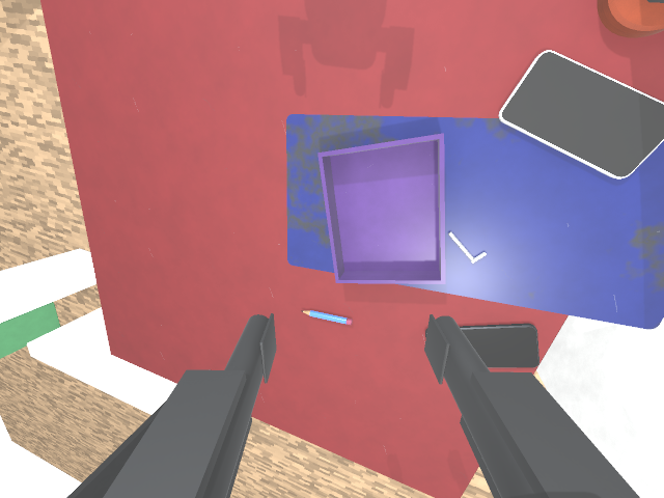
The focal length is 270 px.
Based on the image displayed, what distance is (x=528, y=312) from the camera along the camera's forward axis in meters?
0.393

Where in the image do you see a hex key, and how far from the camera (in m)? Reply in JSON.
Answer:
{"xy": [465, 250], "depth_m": 0.386}

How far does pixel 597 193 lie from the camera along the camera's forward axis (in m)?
0.325

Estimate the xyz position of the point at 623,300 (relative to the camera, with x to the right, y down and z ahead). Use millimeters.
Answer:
(378, 67, 353)

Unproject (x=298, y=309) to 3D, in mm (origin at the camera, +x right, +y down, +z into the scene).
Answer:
(-64, 116, 516)

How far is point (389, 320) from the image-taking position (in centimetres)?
46.5

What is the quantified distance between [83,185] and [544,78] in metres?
0.817

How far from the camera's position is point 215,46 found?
1.322 feet

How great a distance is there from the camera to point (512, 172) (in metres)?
0.344

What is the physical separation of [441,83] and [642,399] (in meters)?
0.822

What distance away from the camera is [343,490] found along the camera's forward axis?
6.421 ft

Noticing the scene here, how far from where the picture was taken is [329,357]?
0.531 meters

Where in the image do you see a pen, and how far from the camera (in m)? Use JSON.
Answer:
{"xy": [329, 316], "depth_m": 0.489}

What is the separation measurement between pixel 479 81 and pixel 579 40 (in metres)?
0.096

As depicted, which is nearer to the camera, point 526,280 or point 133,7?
point 526,280

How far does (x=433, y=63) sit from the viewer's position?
0.332 metres

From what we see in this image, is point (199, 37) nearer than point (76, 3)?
Yes

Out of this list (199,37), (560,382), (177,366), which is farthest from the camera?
(560,382)

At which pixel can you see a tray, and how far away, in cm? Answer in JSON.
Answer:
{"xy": [387, 211], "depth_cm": 40.3}

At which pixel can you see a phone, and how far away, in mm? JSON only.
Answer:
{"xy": [585, 114], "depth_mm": 299}

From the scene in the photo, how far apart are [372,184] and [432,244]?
0.124 meters
